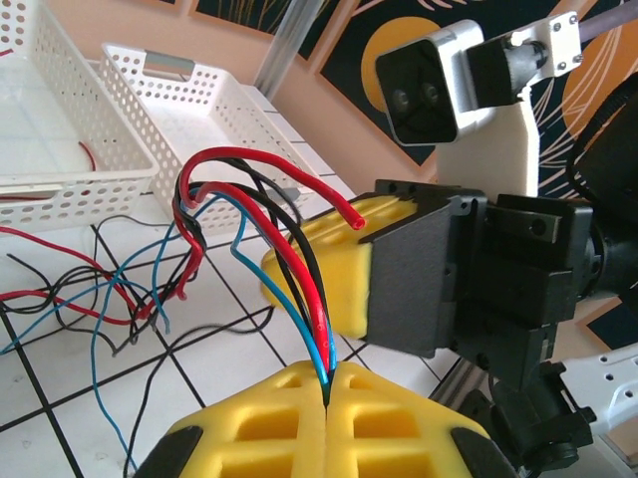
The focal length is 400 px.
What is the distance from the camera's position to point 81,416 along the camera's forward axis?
289 millimetres

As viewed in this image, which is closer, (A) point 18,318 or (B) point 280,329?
(A) point 18,318

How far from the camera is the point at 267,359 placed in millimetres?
410

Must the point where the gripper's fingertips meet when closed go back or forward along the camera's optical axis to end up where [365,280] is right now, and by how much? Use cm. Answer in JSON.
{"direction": "forward", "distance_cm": 3.5}

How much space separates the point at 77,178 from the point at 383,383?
1.132 feet

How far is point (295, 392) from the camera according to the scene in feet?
0.251

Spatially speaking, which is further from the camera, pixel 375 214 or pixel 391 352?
pixel 391 352

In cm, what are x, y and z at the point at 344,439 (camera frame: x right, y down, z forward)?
(0.4, 3.1, 6.1)

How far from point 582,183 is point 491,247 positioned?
3.86 inches

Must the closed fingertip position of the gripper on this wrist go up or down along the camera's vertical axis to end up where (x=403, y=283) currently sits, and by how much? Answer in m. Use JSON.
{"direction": "up", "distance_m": 0.020}

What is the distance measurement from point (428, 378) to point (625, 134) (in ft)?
1.388

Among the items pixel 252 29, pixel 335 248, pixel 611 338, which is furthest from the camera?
pixel 252 29

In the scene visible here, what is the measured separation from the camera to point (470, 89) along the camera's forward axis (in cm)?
14.6

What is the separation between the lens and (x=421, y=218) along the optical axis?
13.5 centimetres

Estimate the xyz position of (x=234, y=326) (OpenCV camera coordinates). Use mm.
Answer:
(-87, 90, 417)

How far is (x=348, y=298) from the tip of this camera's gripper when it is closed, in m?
0.040

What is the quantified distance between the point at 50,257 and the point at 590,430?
518 mm

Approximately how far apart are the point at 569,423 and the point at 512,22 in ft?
1.934

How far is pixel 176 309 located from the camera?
1.294ft

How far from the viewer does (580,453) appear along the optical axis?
0.598 meters

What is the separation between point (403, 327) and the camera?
0.140 meters

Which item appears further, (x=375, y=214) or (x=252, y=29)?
(x=252, y=29)

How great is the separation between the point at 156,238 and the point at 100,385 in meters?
0.177

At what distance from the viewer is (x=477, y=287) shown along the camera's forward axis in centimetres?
15.4

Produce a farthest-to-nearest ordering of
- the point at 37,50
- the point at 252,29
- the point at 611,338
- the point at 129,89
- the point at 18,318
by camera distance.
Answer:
1. the point at 252,29
2. the point at 611,338
3. the point at 37,50
4. the point at 129,89
5. the point at 18,318

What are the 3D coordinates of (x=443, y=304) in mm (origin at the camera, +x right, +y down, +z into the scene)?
(48, 24, 151)

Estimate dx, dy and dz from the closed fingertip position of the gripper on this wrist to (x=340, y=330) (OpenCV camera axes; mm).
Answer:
(6, -4, 39)
